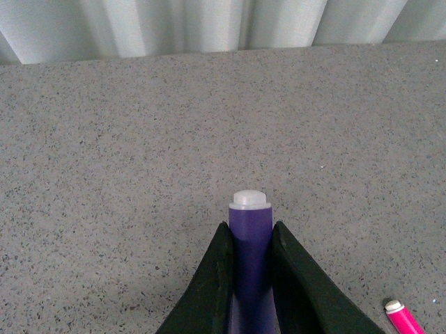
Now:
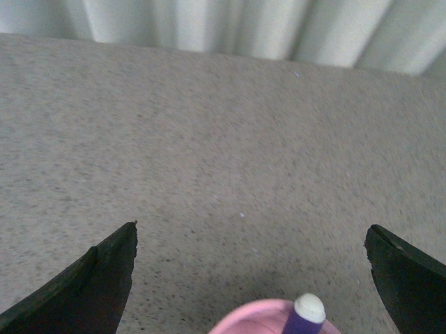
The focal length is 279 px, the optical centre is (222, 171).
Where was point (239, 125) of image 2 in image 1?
[195, 132]
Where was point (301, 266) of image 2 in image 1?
hidden
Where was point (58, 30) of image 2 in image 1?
out of view
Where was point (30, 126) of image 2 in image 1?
out of view
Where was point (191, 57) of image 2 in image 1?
[133, 64]
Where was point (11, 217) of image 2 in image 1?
out of view
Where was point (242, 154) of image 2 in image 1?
[202, 165]
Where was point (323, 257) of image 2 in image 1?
hidden
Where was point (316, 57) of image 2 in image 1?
[270, 41]
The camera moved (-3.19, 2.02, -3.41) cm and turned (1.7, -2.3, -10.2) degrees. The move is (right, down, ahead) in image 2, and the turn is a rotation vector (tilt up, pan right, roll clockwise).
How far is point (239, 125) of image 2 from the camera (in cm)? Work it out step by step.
Match in image 1: (195, 132)
Lens distortion: small
With the camera's turn undone = (195, 132) rotated by (-1.7, 2.3, 10.2) degrees = (213, 137)
Disparity in x = 213 − 239 = -26 px
Pixels from centre = 213 − 222 = -9 px
Depth = (focal length × move right − pixels from centre × move ahead) / disparity = (279 × (-3.19) − (-9) × (-3.41)) / (-26) = (-890.01 − 30.69) / (-26) = -920.7 / (-26) = 35.4 cm
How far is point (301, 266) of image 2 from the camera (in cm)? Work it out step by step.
Match in image 1: hidden, so can't triangulate
Estimated depth ≈ 26.2 cm
